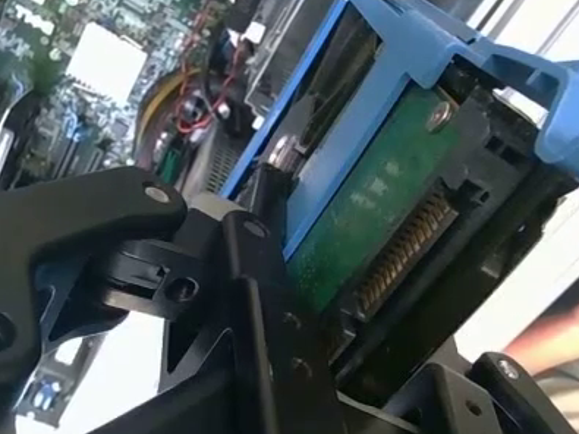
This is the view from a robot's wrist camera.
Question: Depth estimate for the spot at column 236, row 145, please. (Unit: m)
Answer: Roughly 0.397 metres.

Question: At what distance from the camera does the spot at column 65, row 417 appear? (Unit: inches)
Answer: Roughly 17.9 inches.

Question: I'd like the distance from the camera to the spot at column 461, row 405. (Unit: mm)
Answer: Roughly 94 millimetres.

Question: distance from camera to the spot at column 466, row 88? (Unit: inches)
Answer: Roughly 4.3 inches.

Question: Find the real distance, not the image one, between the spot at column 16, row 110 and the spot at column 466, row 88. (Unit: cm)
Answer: Roughly 34.4 centimetres.

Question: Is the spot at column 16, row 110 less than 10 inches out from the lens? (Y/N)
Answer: N.

